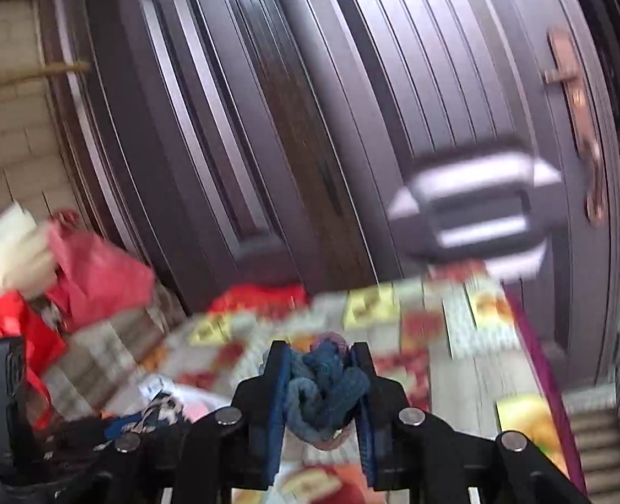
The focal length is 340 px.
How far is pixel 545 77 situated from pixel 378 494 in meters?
0.957

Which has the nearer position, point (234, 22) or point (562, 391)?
point (234, 22)

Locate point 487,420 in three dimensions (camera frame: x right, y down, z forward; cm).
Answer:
(21.2, 20.1, 33.0)

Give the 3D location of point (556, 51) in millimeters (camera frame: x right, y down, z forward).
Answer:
(627, -525, 579)

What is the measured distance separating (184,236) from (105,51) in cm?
74.2

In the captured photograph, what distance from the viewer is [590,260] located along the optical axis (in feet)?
2.490

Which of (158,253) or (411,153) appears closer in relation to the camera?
(411,153)

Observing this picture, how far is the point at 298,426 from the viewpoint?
0.312 ft

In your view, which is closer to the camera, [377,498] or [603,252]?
[377,498]

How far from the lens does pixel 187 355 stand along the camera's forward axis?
2.515 ft

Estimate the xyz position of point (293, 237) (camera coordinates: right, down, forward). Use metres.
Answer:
(-0.052, -0.046, 1.044)

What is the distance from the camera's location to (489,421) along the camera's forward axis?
1.071ft

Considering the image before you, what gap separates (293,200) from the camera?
991mm

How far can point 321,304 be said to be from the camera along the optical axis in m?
0.787

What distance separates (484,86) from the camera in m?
0.707

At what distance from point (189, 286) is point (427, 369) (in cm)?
86.6

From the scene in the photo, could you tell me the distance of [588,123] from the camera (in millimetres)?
615

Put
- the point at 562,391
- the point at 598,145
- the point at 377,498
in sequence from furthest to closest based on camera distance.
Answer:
the point at 562,391, the point at 598,145, the point at 377,498

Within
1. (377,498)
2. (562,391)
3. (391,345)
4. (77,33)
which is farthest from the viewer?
(562,391)

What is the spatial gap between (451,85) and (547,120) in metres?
0.278

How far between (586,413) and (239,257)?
1.090 meters

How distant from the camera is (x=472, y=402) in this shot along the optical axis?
367mm

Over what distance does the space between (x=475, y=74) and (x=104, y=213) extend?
1201 mm
